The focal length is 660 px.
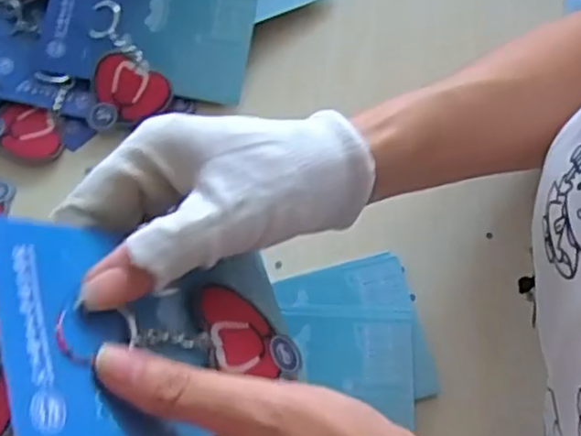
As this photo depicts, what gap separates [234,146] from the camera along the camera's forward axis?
9.96 inches

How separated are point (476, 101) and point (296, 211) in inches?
4.50

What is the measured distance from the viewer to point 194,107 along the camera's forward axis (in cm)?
44.0

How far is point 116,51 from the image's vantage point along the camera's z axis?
43.2cm

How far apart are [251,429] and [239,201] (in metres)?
0.078

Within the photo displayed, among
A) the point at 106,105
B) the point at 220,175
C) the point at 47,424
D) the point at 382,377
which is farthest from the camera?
the point at 106,105

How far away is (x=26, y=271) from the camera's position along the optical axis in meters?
0.214

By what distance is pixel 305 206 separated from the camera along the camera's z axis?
25.5cm

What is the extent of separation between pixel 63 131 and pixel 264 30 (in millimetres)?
153

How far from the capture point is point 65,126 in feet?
1.413

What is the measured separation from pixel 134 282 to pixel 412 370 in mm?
188

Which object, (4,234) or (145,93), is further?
(145,93)

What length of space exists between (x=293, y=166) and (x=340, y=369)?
149 mm

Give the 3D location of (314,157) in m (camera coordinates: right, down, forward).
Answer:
(0.009, -0.024, 0.257)

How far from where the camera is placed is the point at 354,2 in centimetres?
47.8

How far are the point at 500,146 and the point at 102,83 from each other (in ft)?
0.845

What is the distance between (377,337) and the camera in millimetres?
366

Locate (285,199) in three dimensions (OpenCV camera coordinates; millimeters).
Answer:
(-2, -7, 249)

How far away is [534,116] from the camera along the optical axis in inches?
12.67

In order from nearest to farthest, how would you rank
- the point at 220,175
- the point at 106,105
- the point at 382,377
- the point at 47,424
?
the point at 47,424 < the point at 220,175 < the point at 382,377 < the point at 106,105

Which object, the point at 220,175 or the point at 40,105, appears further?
the point at 40,105

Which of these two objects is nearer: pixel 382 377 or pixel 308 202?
pixel 308 202

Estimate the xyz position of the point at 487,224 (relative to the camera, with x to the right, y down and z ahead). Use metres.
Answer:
(0.119, 0.004, 0.399)
